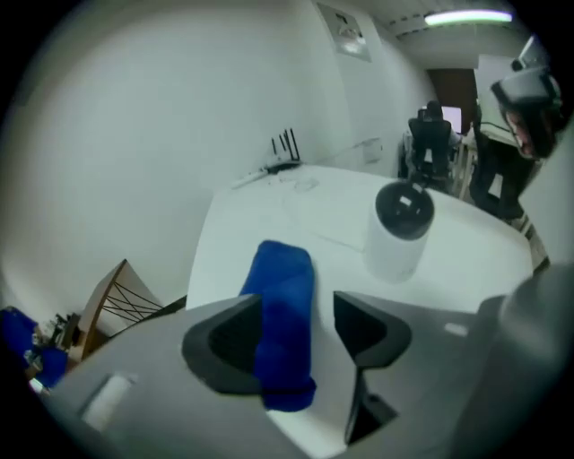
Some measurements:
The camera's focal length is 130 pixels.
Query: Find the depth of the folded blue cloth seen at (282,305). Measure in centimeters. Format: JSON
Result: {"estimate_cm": 11.3}
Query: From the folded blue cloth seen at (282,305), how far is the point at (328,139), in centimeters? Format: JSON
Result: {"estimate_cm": 129.9}
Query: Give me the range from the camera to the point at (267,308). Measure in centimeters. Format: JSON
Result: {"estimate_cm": 11.0}
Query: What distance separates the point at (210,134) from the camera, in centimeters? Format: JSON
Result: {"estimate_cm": 66.3}
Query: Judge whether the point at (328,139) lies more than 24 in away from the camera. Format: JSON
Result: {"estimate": true}
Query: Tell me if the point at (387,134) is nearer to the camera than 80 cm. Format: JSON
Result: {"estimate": false}
